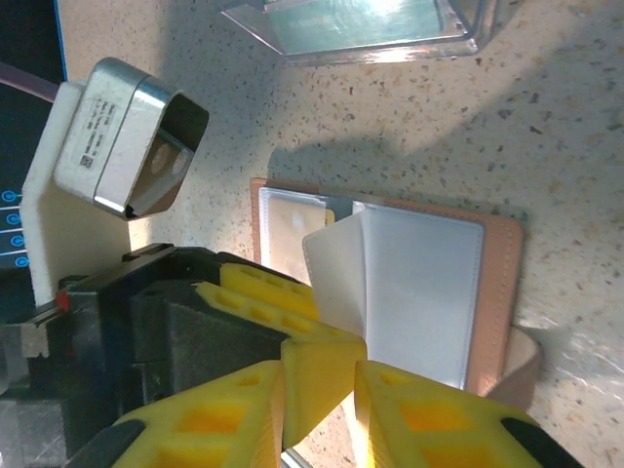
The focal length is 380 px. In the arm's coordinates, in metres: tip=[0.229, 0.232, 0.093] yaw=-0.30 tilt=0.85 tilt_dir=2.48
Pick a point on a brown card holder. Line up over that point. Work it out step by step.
Brown card holder: at (505, 356)
Spot straight below the gripper: (466, 301)
Error right in the picture ≈ 0.014 m
Error up in the picture ≈ -0.021 m
Picture right, in the arm's axes = (cos(yaw), sin(yaw)) = (cos(-0.30), sin(-0.30)) = (0.955, -0.296)
Picture up, in the arm's axes = (-sin(yaw), cos(yaw)) = (0.296, 0.955)
Move = error right × picture right + error up × picture up = 0.014 × (0.955, -0.296) + (-0.021) × (0.296, 0.955) = (0.007, -0.024) m
Target = tip + move = (0.229, 0.232) + (0.007, -0.024) = (0.236, 0.208) m
Distance to move = √(0.007² + (-0.024)²) = 0.025 m
Lined up already (within 0.02 m)? 0.025 ≥ 0.02, so no
